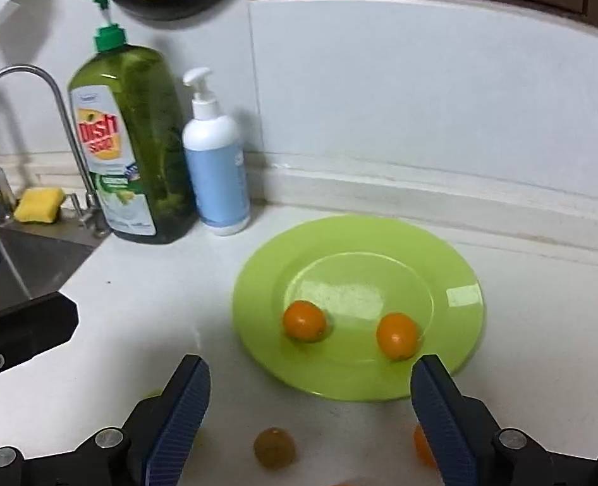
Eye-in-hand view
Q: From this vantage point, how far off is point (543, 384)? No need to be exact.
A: about 0.26 m
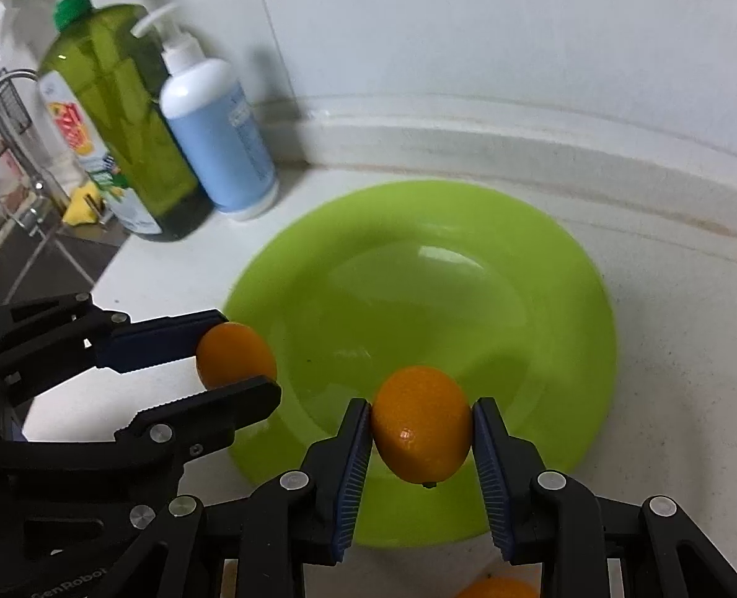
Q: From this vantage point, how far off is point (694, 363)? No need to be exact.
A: about 0.15 m
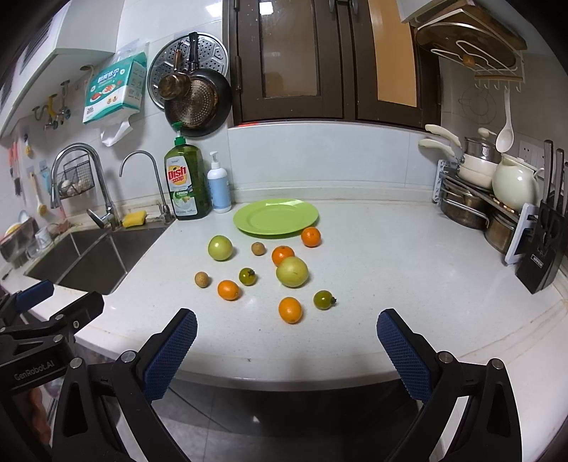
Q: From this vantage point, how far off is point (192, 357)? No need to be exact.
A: about 0.24 m
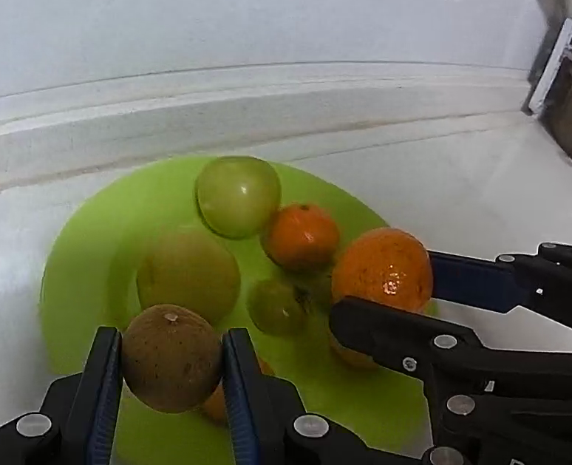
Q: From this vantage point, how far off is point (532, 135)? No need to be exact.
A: about 0.57 m
